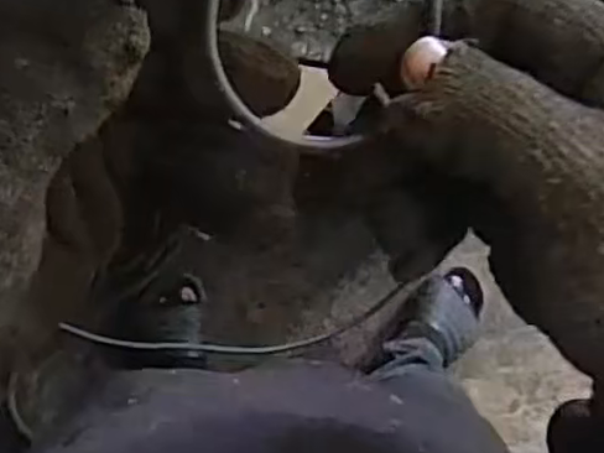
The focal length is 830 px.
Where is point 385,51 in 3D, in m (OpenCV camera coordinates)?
(0.021, -0.045, 0.213)

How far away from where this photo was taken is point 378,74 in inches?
8.50

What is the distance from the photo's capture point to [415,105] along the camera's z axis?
0.205 meters

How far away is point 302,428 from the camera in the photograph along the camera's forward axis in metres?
0.312

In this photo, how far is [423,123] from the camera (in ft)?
0.676

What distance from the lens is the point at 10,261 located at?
198 mm

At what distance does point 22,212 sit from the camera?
0.194 metres

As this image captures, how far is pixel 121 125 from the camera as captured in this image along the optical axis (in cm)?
23.9

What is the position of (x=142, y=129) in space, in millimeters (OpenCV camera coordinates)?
(-48, -29, 243)

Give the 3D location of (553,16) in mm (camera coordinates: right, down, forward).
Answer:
(63, -53, 212)

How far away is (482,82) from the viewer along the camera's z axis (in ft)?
0.665

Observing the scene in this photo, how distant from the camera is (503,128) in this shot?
7.84 inches
